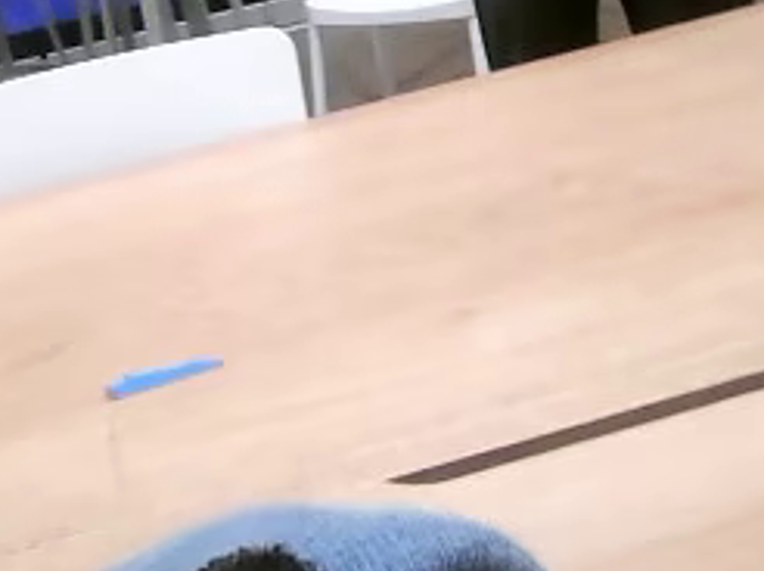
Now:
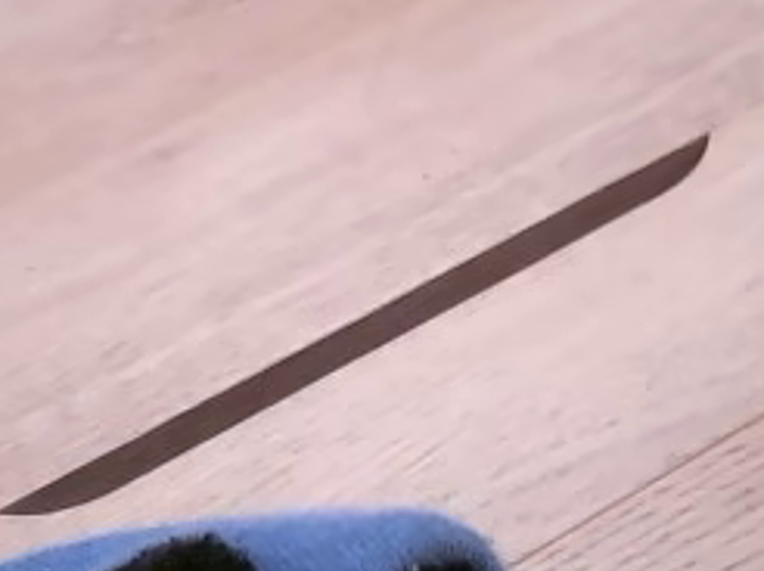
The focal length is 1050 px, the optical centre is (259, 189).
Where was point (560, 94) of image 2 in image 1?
[718, 322]
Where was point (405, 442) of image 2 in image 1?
[608, 482]
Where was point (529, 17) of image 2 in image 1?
[705, 271]
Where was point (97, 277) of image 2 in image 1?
[430, 375]
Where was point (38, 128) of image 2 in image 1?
[380, 282]
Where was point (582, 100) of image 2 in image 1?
[730, 328]
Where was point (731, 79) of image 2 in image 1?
out of view
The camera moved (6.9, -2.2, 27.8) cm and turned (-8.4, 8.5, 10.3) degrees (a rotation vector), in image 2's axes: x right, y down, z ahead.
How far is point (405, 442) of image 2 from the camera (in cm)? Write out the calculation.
In image 1: (608, 482)
Lens distortion: small
Corrected for the turn = (608, 482) rotated by (8.4, -8.5, -10.3) degrees = (466, 265)
Shift in y = 265 − 442 = -177 px
Pixels from centre = 265 − 189 = 76 px
Depth = (focal length × move down − pixels from centre × move ahead) / shift = (1050 × (-2.2) − 76 × 27.8) / (-177) = (-2310 − 2112.8) / (-177) = -4422.8 / (-177) = 25.0 cm
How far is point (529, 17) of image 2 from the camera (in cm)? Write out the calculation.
In image 1: (705, 271)
Lens distortion: small
Corrected for the turn = (705, 271) rotated by (8.4, -8.5, -10.3) degrees = (526, 53)
Shift in y = 53 − 17 = 36 px
Pixels from centre = 53 − 189 = -136 px
Depth = (focal length × move down − pixels from centre × move ahead) / shift = (1050 × (-2.2) − (-136) × 27.8) / 36 = (-2310 − (-3780.8)) / 36 = 1470.8 / 36 = 40.9 cm
